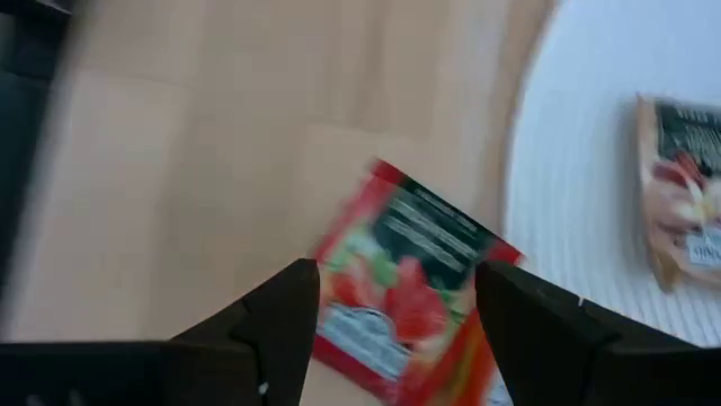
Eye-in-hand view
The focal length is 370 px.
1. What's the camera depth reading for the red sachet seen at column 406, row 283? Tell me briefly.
Roughly 13.1 cm.
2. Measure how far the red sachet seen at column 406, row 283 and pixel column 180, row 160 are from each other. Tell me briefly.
About 9.2 cm.
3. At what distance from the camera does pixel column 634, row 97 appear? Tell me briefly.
About 14.0 cm.
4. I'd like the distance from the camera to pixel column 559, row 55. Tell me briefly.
Close to 14.0 cm.
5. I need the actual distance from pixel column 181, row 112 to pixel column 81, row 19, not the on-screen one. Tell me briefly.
Close to 4.9 cm.
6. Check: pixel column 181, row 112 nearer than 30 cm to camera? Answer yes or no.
yes
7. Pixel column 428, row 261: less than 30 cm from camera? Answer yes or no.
yes
